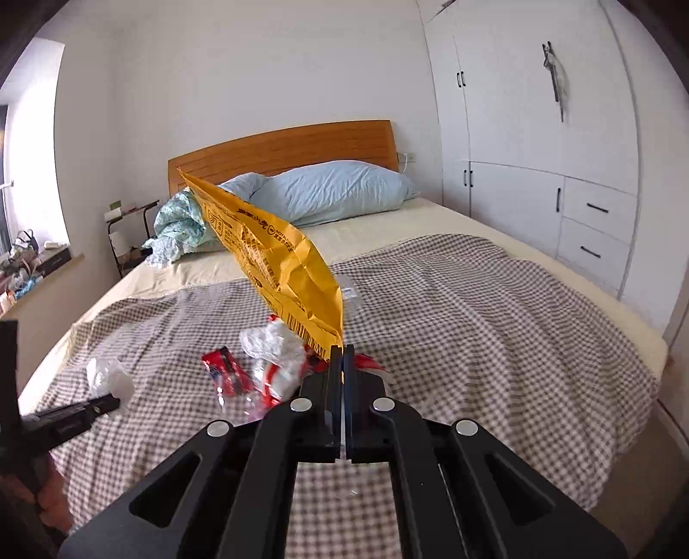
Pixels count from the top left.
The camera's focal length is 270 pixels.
**Please compare pixel (366, 471) and pixel (472, 159) and say which is nearer to the camera.**
Pixel (366, 471)

**Quick one: depth of pixel (323, 500), in m?**
Around 0.216 m

**Give me the range from the camera to pixel (184, 361). Report lengths in m.**
Around 0.435 m

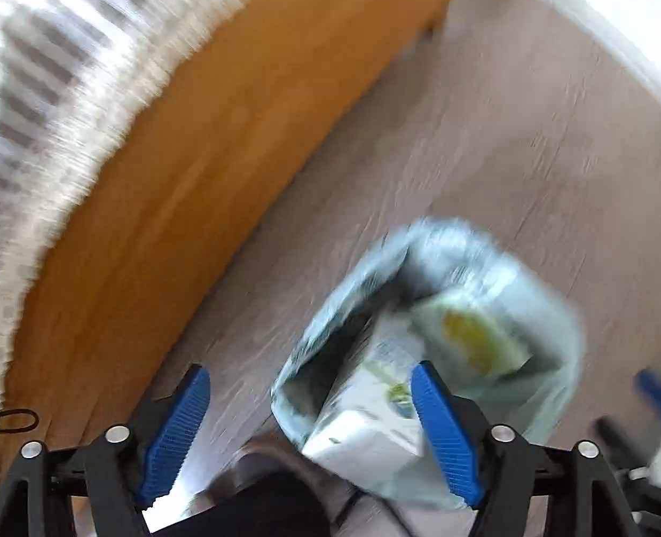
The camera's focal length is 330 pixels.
**Please compare pixel (514, 192) and pixel (57, 168) and say which is nearer to the camera.**
Pixel (57, 168)

**Quick one: depth of pixel (270, 294), in m?**
Around 0.491 m

**Give me the range from the camera to pixel (46, 395). Report lengths in m.**
Around 0.191 m

